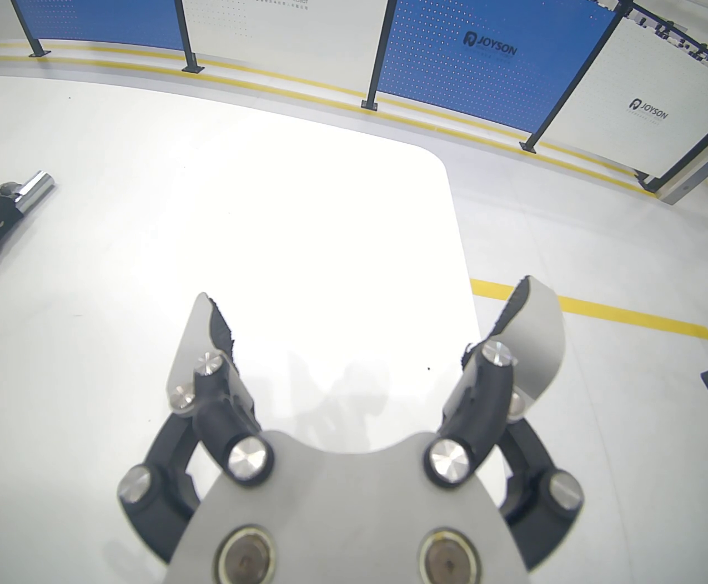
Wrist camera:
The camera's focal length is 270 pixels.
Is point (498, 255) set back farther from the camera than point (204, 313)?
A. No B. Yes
B.
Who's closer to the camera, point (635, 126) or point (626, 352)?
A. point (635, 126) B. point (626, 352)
B.
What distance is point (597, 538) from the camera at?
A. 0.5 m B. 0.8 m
B.
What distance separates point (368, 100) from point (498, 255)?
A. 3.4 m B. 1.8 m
B.
